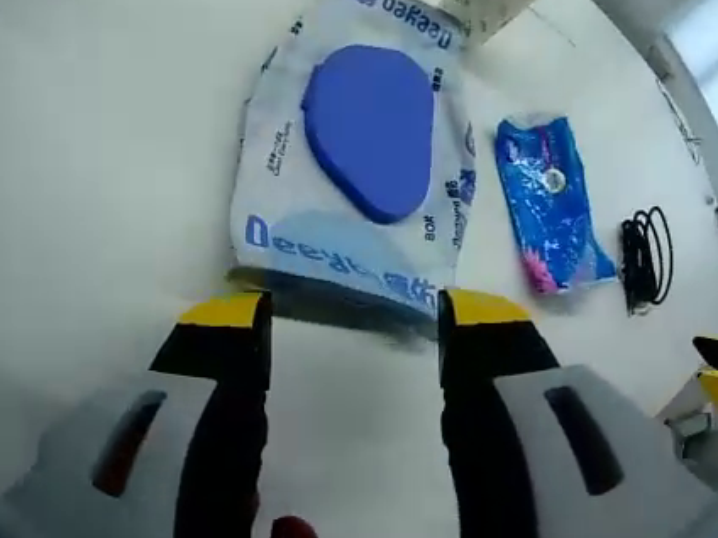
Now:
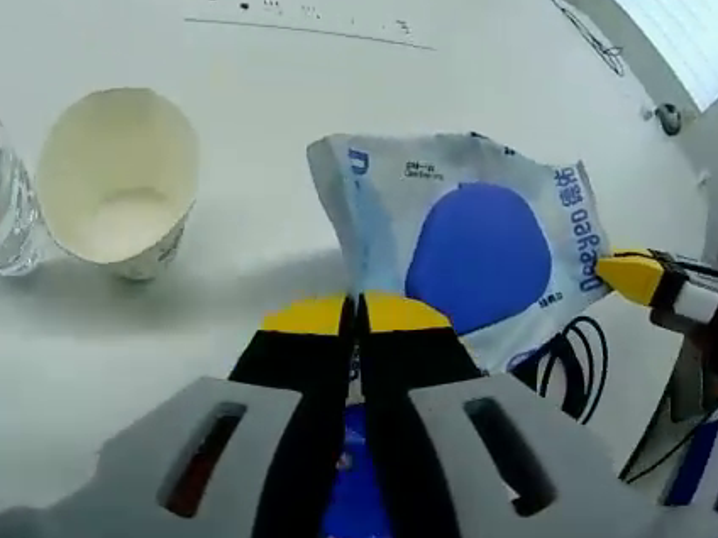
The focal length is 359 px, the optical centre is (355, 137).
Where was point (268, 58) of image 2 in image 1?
hidden
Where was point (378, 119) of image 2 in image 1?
[559, 64]
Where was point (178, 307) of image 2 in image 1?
[479, 73]
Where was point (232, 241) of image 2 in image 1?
[502, 65]
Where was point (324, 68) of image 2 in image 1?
[532, 25]
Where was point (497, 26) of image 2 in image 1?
[618, 68]
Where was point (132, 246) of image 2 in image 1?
hidden
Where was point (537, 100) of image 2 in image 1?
[638, 121]
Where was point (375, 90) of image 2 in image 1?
[556, 51]
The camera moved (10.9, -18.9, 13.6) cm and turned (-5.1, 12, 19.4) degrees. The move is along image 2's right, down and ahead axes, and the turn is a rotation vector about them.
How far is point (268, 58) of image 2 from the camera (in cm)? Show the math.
In image 1: hidden, so can't triangulate
Estimated depth: about 29.2 cm
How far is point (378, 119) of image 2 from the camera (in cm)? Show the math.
In image 1: (559, 64)
Lens distortion: too large to triangulate
Estimated depth: about 30.8 cm
